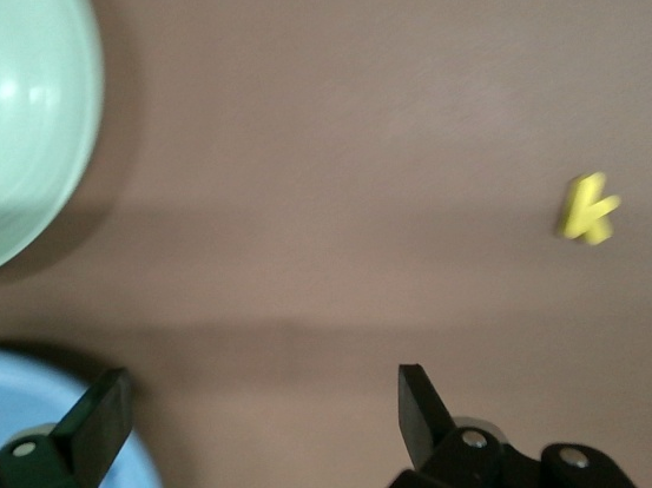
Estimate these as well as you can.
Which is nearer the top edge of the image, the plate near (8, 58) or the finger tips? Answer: the plate near (8, 58)
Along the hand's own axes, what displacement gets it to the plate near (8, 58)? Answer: left by 5.1 in / up by 4.9 in / forward by 3.0 in
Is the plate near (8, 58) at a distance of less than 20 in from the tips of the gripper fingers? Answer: yes
